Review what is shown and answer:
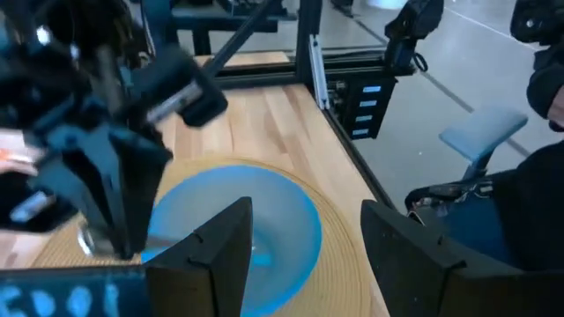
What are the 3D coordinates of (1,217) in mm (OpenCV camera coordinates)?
(-197, 39, 197)

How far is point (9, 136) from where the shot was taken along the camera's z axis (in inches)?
18.02

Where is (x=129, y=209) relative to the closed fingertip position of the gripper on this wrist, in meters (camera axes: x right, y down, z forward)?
(-0.105, 0.010, 0.063)

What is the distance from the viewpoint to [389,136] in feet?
6.008

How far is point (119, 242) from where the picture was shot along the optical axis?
0.534ft

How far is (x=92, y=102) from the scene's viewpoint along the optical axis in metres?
0.182

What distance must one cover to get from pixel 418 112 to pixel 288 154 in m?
1.899

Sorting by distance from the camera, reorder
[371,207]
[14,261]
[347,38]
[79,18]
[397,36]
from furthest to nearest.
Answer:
1. [347,38]
2. [397,36]
3. [14,261]
4. [79,18]
5. [371,207]

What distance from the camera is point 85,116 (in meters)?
0.182

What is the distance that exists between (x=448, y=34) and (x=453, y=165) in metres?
2.394

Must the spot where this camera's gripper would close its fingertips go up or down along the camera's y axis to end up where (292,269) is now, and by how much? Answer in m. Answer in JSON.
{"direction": "down", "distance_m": 0.089}

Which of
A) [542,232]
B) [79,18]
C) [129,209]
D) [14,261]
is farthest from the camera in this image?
[542,232]

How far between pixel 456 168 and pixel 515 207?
1.243m

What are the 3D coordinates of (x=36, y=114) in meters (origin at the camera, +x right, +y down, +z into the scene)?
(-0.156, -0.030, 0.178)

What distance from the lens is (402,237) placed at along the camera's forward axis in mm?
76

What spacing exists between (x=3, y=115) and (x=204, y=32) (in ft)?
2.412

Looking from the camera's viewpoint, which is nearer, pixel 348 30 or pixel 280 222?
pixel 280 222

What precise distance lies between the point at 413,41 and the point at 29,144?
0.692 m

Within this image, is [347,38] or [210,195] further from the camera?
[347,38]

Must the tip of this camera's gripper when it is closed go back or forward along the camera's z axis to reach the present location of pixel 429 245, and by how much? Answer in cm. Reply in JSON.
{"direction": "back", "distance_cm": 4.0}

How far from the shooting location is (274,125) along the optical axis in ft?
1.697

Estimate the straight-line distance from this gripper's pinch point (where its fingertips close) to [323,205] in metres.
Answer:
0.283

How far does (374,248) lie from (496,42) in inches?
163.51

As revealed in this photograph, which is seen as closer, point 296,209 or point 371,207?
point 371,207

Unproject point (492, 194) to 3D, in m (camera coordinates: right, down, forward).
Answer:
(0.446, 0.071, 0.607)

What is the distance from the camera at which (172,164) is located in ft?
1.411

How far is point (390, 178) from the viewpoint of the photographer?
1562mm
